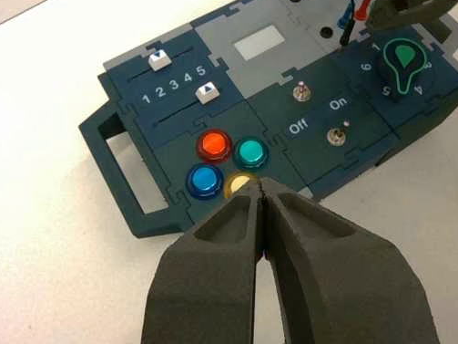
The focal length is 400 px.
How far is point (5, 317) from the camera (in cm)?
36.7
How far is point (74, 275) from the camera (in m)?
0.38
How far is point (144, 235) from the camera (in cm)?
33.2
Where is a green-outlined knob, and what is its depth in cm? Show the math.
Position in the image: (404, 57)
Endpoints: (382, 51), (417, 74)
Size in pixels = √((417 - 382)² + (74 - 51)²) = 42 px
Physical size ≈ 3.8 cm
Distance from the camera = focal length × physical size / size in pixels = 400 × 3.8 / 42 = 36.2 cm
